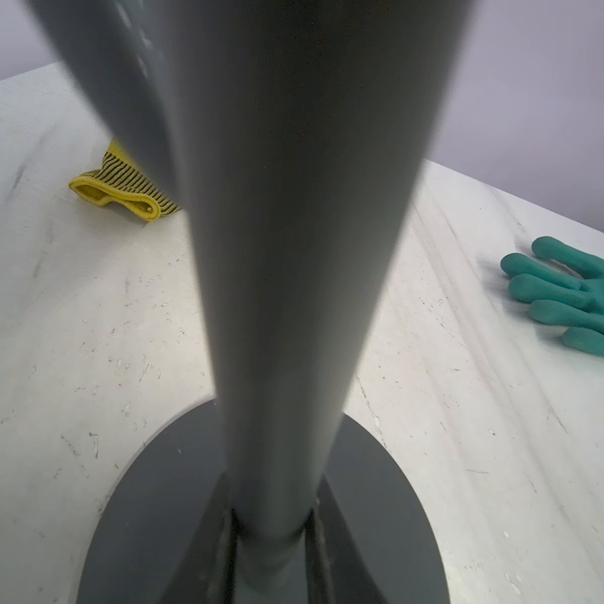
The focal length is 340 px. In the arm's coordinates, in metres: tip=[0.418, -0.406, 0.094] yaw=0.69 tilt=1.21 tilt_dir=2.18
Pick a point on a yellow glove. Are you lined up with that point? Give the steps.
Yellow glove: at (116, 183)
Going straight down, the gripper lands at: (241, 539)
Offset right in the picture ~ -0.104 m
Offset up in the picture ~ 0.190 m
Picture right, in the arm's axes = (cos(yaw), sin(yaw)) = (cos(0.69), sin(0.69)) = (0.771, 0.637)
Picture up, in the arm's axes = (-sin(yaw), cos(yaw)) = (-0.637, 0.771)
Move = offset right * picture right + offset up * picture up = -0.104 * (0.771, 0.637) + 0.190 * (-0.637, 0.771) = (-0.201, 0.080) m
Target = tip + move = (0.418, -0.406) + (-0.201, 0.080) = (0.217, -0.326) m
Distance to move = sqrt((-0.201)**2 + 0.080**2) = 0.216 m
Lined up (within 0.02 m)? 0.216 >= 0.02, so no
